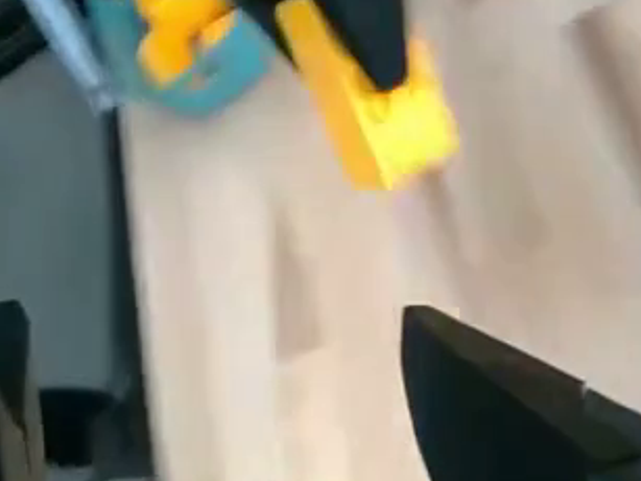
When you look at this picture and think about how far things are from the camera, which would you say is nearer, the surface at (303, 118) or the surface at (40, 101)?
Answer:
The surface at (303, 118).
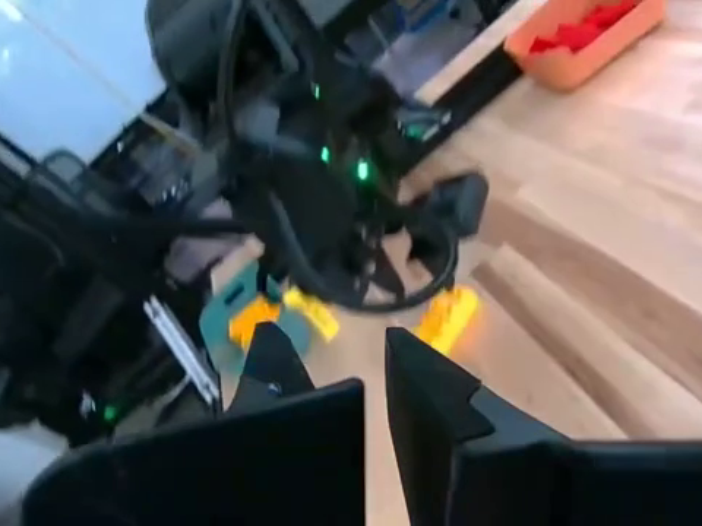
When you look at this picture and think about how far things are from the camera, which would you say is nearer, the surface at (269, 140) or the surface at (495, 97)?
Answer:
The surface at (269, 140).
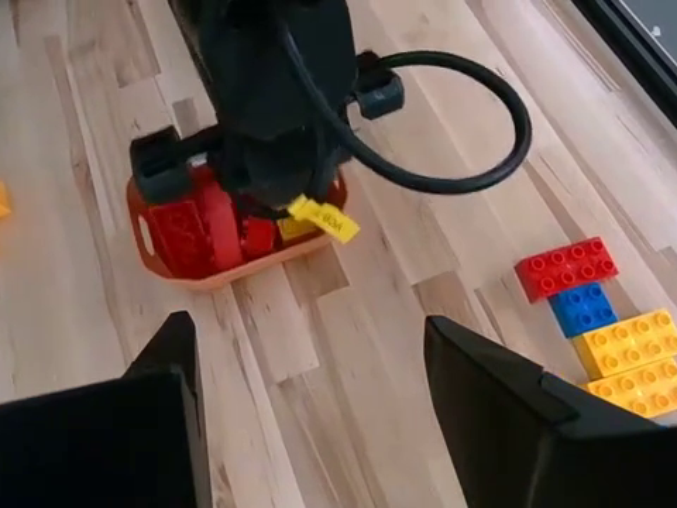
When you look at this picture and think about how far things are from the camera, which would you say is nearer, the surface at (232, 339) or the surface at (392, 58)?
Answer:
The surface at (392, 58).
